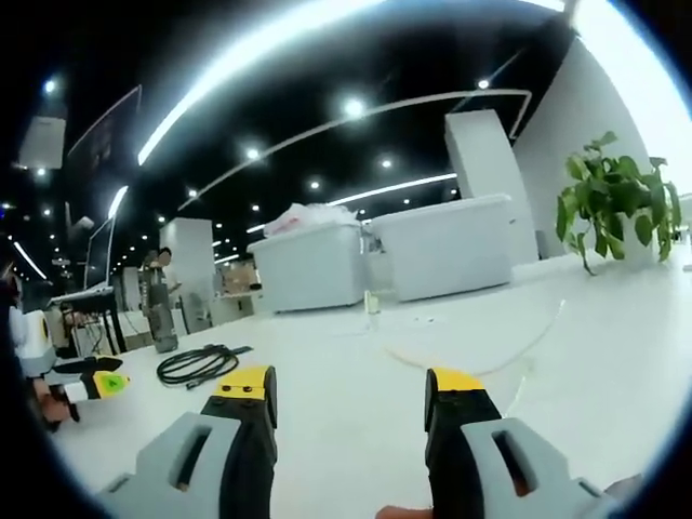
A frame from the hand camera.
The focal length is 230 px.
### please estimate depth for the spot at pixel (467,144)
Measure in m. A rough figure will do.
2.38 m

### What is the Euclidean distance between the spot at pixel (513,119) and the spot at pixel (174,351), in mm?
4609 mm

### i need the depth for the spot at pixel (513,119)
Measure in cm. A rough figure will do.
263 cm

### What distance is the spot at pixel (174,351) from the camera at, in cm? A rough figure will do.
38 cm

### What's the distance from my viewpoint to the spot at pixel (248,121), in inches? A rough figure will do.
94 in

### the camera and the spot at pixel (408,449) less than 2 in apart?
Nope

